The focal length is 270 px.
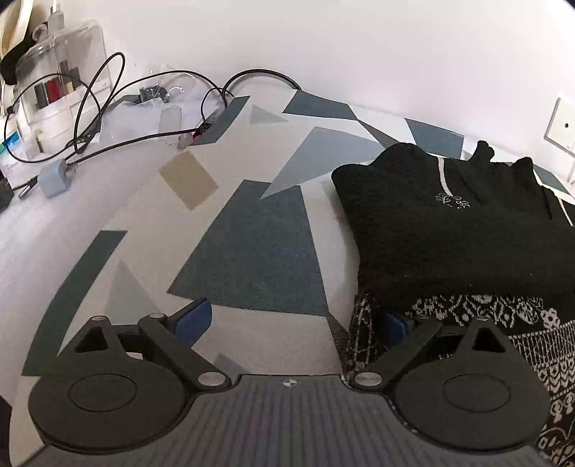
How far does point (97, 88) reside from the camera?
0.414 metres

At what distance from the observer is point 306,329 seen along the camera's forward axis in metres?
0.159

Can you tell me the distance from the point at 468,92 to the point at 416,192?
295mm

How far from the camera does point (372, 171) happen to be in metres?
0.214

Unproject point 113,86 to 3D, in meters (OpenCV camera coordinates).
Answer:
(-0.404, -0.337, 0.437)

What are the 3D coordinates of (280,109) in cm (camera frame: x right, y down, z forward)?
(-1.6, -18.8, 36.9)

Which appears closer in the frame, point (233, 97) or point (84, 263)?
point (84, 263)

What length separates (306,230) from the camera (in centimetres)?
21.6

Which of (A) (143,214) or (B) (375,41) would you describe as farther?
(B) (375,41)

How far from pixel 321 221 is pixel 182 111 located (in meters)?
0.323

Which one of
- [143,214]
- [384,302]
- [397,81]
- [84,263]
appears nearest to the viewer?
[384,302]

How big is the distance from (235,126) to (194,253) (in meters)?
0.211

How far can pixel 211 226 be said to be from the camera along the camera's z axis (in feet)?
0.725

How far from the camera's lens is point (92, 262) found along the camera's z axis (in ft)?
0.578

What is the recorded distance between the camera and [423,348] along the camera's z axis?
0.073 meters

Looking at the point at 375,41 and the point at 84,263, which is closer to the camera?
the point at 84,263

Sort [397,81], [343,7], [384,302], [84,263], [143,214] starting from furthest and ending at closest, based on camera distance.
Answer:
[397,81] → [343,7] → [143,214] → [84,263] → [384,302]

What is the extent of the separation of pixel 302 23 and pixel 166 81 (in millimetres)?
290

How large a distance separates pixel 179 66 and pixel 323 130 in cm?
34.7

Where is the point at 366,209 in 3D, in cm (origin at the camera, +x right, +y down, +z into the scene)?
(5.4, -1.9, 18.7)

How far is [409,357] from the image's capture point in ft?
0.222

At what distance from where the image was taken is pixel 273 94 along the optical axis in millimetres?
397

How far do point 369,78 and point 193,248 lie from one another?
0.390 m
